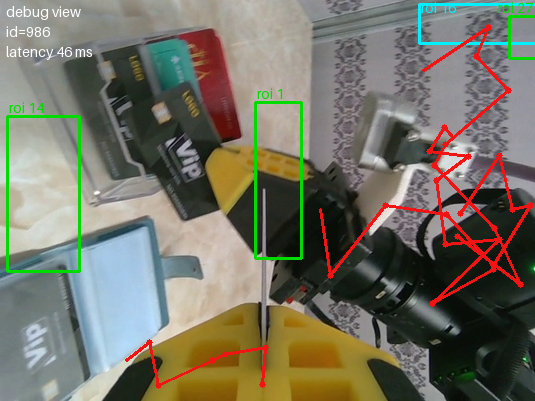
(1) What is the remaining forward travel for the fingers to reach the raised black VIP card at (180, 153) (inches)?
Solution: 5.3 inches more.
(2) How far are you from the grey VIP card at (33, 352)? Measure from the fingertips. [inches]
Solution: roughly 7.1 inches
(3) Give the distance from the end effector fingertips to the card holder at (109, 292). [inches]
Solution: 7.8 inches from the fingertips.
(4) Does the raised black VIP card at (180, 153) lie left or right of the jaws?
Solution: Looks like left.
